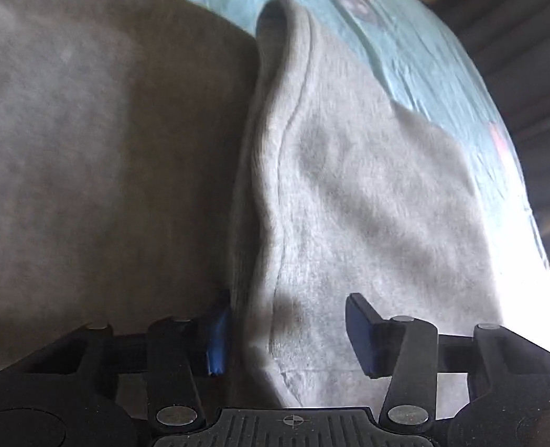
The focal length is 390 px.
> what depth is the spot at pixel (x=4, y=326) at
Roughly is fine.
101 millimeters
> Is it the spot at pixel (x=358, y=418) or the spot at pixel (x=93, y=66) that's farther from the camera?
the spot at pixel (x=93, y=66)
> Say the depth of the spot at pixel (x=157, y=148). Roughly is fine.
156 millimeters
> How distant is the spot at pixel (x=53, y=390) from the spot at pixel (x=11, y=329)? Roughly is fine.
56 millimeters
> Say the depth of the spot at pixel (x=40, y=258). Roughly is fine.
115 millimeters
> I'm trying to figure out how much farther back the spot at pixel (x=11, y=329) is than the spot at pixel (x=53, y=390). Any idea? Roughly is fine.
39 millimeters
